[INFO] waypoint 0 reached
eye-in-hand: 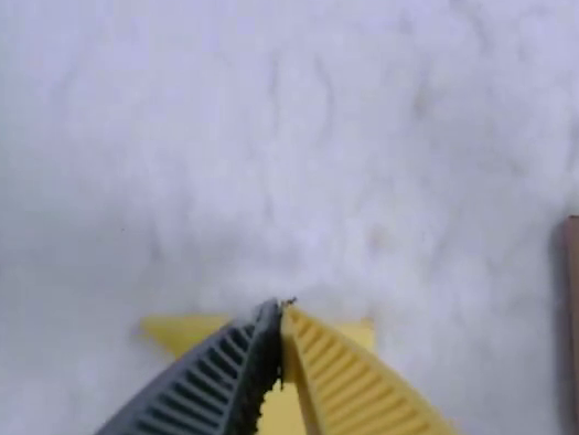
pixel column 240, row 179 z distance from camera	149 mm.
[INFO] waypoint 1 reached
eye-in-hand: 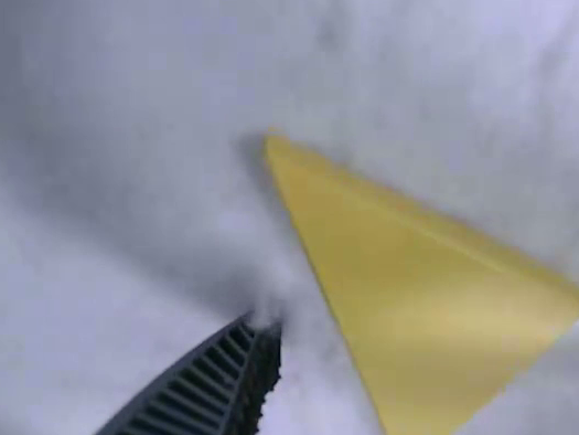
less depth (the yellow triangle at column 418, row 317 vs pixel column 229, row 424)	Pixel column 229, row 424.
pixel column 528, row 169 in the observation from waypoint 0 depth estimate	154 mm.
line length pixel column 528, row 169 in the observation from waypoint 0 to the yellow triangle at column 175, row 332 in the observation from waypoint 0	118 mm.
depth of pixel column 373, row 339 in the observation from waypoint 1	121 mm.
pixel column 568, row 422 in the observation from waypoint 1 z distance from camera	129 mm.
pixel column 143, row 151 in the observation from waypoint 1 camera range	108 mm.
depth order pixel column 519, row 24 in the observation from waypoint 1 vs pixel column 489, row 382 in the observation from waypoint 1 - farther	Pixel column 489, row 382 in the observation from waypoint 1.
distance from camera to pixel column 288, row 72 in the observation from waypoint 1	94 mm.
